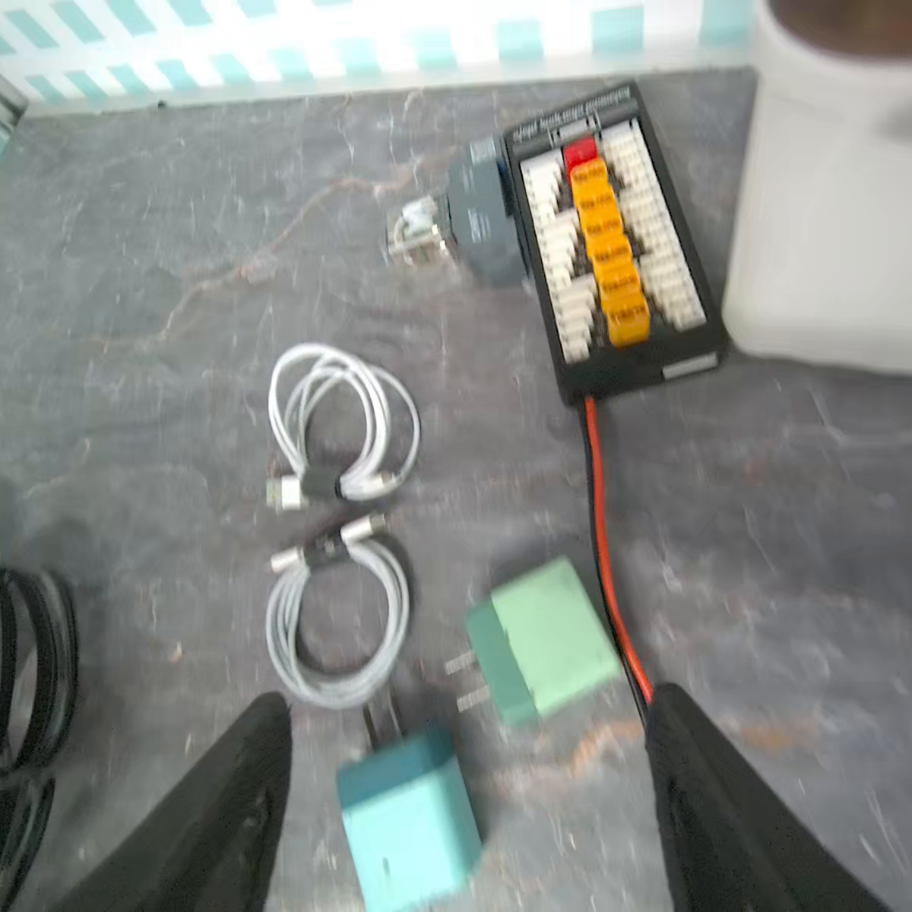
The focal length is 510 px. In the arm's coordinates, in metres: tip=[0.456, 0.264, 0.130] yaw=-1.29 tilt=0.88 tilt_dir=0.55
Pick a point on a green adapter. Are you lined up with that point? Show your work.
Green adapter: pixel (537, 634)
Spot straight below the gripper: (545, 698)
Error right in the picture ≈ -0.002 m
Error up in the picture ≈ 0.019 m
Picture right, in the arm's axes = (cos(yaw), sin(yaw)) = (cos(-1.29), sin(-1.29)) = (0.277, -0.961)
Picture up, in the arm's axes = (-sin(yaw), cos(yaw)) = (0.961, 0.277)
Move = error right * picture right + error up * picture up = -0.002 * (0.277, -0.961) + 0.019 * (0.961, 0.277) = (0.018, 0.007) m
New position = tip + move = (0.456, 0.264) + (0.018, 0.007) = (0.474, 0.271) m
Length of the move = sqrt(0.018^2 + 0.007^2) = 0.019 m
Lined up (within 0.02 m)? 0.019 < 0.02, so yes
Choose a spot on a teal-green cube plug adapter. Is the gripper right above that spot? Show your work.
Teal-green cube plug adapter: pixel (410, 828)
Spot straight below the gripper: (545, 698)
Error right in the picture ≈ -0.049 m
Error up in the picture ≈ -0.039 m
Picture right, in the arm's axes = (cos(yaw), sin(yaw)) = (cos(-1.29), sin(-1.29)) = (0.277, -0.961)
Picture up, in the arm's axes = (-sin(yaw), cos(yaw)) = (0.961, 0.277)
Move = error right * picture right + error up * picture up = -0.049 * (0.277, -0.961) + (-0.039) * (0.961, 0.277) = (-0.051, 0.036) m
New position = tip + move = (0.456, 0.264) + (-0.051, 0.036) = (0.405, 0.300) m
Length of the move = sqrt((-0.051)^2 + 0.036^2) = 0.062 m
Lined up (within 0.02 m)? 0.062 >= 0.02, so no
